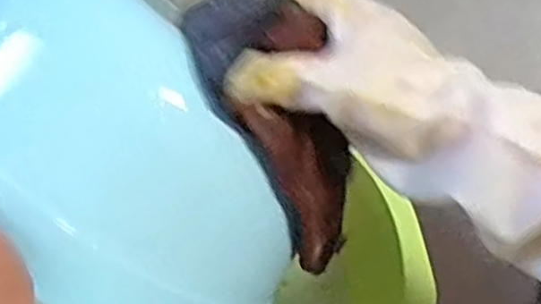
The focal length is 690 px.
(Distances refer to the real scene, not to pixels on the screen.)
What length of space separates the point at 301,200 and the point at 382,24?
0.357 ft

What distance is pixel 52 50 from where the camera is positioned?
43.2 centimetres

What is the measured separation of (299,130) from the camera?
0.377 meters

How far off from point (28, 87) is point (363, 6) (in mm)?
203

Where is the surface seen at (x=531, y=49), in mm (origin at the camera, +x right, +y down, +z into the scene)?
(295, -116, 779)

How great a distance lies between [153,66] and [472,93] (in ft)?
0.688

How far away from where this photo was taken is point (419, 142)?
34.8cm

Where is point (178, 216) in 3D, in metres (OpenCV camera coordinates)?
(-0.058, 0.041, 0.443)

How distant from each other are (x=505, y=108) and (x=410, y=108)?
4.5 cm

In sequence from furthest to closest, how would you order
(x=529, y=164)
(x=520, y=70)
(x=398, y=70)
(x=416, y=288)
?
(x=520, y=70) > (x=416, y=288) > (x=398, y=70) > (x=529, y=164)

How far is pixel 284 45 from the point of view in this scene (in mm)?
357

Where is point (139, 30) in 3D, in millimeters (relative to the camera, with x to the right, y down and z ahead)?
(-85, -79, 450)

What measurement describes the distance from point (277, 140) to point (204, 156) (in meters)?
0.099

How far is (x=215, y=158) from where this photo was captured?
458 millimetres

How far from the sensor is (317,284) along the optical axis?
71.1cm

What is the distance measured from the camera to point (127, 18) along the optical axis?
0.451 meters

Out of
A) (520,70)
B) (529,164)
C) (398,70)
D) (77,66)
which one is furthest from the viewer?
(520,70)

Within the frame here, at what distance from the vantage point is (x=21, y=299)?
1.005 ft

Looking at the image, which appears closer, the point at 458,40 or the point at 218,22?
the point at 218,22

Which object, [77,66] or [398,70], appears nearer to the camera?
[398,70]

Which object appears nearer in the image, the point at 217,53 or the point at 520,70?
the point at 217,53

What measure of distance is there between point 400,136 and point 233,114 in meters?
0.087

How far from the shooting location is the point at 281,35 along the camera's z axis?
357 mm
